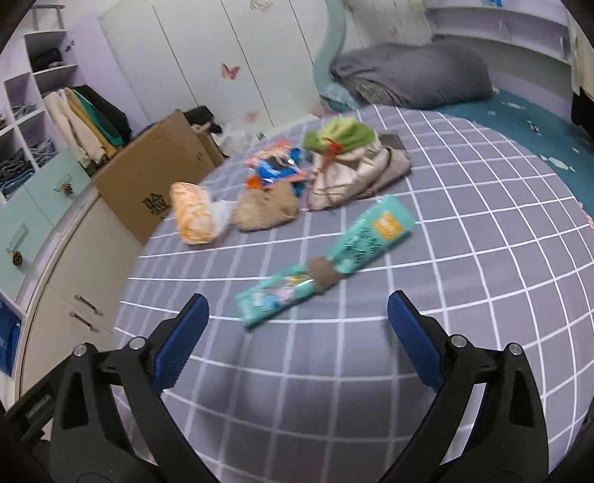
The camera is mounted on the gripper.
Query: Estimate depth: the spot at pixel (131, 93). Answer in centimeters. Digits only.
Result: 91.6
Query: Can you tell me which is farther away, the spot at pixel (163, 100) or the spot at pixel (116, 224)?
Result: spot at pixel (163, 100)
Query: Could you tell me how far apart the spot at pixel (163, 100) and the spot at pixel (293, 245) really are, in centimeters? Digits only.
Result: 148.4
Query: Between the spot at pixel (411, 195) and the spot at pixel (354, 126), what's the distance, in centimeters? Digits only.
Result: 11.6
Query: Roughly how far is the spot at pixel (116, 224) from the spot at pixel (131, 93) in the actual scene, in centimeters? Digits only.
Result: 85.0
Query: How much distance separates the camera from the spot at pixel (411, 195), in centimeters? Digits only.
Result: 18.5
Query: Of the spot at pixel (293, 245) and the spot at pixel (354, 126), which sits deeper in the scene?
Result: spot at pixel (354, 126)
